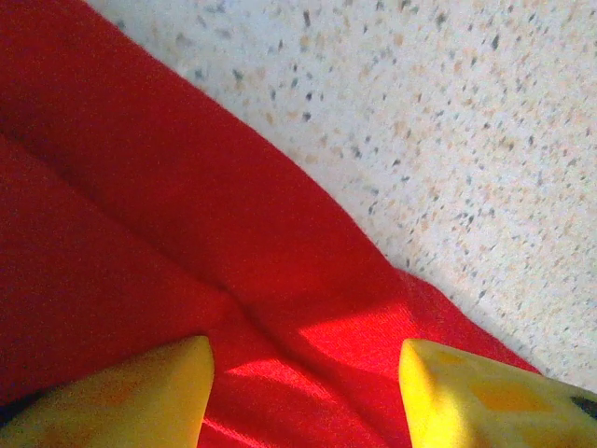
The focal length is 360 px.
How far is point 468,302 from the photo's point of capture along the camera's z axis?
0.149m

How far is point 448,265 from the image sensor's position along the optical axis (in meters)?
0.137

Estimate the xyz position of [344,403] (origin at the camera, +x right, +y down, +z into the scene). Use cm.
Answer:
(1.6, 6.1, 12.3)

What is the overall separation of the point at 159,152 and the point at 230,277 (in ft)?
0.116

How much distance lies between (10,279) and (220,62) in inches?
2.38

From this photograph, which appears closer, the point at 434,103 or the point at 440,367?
the point at 440,367

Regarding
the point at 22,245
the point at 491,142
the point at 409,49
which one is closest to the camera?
the point at 22,245

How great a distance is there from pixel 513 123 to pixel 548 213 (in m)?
0.054

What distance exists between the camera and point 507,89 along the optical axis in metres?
0.130

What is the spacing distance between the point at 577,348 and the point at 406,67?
0.696 ft

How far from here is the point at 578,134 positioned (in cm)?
16.0

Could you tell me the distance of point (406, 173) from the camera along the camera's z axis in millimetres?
115

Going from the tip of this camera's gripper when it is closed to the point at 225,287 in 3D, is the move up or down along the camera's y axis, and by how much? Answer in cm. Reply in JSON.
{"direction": "up", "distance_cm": 1.8}

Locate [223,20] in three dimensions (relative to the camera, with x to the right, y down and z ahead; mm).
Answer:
(-16, -44, 79)

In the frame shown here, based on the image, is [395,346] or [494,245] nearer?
[395,346]

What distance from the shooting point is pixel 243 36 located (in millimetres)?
82

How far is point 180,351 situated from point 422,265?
0.087 metres

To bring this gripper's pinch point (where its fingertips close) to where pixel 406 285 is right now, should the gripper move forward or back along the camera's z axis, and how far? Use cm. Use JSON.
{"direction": "forward", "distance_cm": 2.7}

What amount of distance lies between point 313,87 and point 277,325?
6.5 centimetres

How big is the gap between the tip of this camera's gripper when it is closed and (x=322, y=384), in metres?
0.029

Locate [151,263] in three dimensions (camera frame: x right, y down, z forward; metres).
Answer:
(-0.034, 0.009, 0.083)

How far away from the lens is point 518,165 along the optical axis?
143 millimetres

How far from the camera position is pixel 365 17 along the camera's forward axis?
0.095m

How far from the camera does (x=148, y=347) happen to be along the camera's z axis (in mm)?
80

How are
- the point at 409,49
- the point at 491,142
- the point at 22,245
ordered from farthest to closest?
the point at 491,142 → the point at 409,49 → the point at 22,245

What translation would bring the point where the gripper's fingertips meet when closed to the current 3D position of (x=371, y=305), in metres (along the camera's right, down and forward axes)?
(0.021, -0.009, 0.018)
